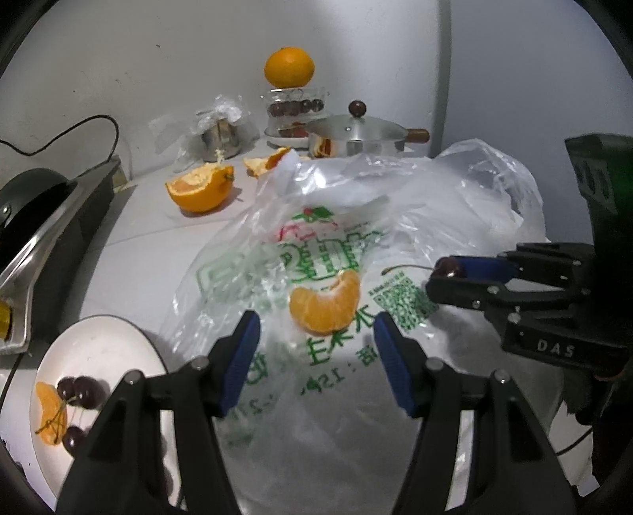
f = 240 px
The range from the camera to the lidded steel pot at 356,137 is 0.311 meters.
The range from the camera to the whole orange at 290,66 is 0.333 meters.
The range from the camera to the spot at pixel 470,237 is 0.192 meters.
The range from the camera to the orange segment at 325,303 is 0.153 meters.
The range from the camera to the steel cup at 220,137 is 0.402 meters.
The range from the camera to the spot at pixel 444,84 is 0.620 meters.
